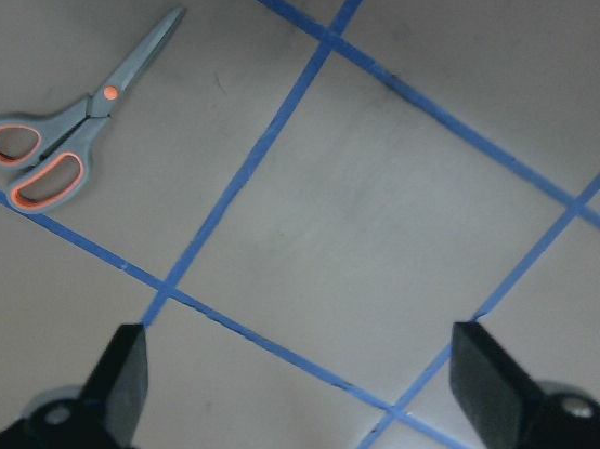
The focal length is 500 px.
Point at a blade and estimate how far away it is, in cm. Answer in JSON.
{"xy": [153, 42], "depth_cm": 35.4}
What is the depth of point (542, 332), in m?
0.415
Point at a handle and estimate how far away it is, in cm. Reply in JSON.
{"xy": [74, 150], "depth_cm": 37.2}
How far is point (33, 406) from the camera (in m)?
0.443
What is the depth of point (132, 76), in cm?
36.1
